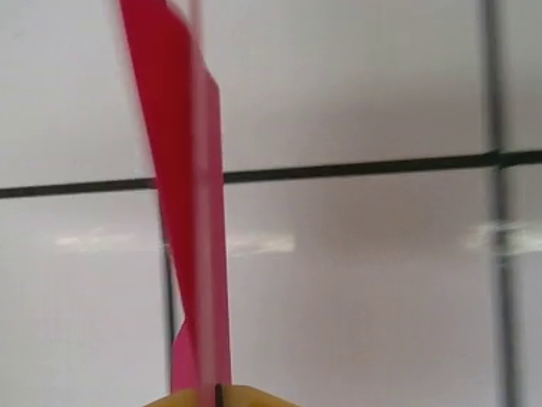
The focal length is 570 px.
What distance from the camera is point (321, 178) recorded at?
17.4cm

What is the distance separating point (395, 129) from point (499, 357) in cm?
7.0

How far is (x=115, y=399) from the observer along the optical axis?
0.19 m

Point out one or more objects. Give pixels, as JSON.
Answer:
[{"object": "folded paper plane", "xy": [172, 103]}]

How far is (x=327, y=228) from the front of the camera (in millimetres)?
174

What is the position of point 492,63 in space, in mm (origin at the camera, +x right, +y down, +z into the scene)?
(61, -39, 165)

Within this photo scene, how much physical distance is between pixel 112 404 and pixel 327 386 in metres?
0.07

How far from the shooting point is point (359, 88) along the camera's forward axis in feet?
0.56

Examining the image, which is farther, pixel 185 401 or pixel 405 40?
pixel 405 40

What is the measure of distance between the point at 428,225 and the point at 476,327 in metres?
0.03

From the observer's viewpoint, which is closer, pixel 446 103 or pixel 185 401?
pixel 185 401

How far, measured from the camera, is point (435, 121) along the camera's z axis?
168 millimetres

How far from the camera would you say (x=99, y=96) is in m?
0.19

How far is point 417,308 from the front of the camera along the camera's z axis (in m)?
0.17

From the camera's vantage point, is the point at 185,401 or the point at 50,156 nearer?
the point at 185,401

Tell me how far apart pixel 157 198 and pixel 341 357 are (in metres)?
0.07

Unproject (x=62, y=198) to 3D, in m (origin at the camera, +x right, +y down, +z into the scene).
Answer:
(-0.074, -0.002, 0.193)

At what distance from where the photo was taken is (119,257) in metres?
0.19
